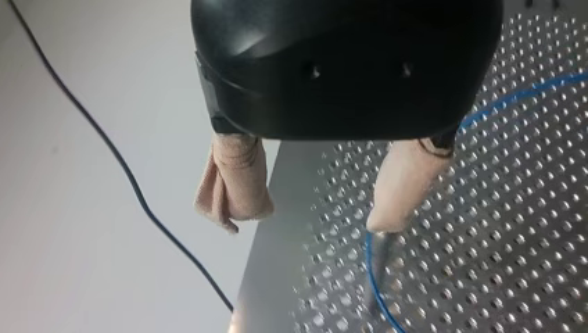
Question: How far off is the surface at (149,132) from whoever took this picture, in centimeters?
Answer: 48.0 centimeters

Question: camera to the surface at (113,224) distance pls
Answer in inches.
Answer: 17.0 inches

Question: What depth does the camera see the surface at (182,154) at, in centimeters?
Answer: 45.7 centimeters

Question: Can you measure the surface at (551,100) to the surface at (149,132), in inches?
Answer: 17.3 inches

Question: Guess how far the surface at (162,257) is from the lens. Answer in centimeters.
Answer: 40.4 centimeters

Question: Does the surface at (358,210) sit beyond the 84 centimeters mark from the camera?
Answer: nope

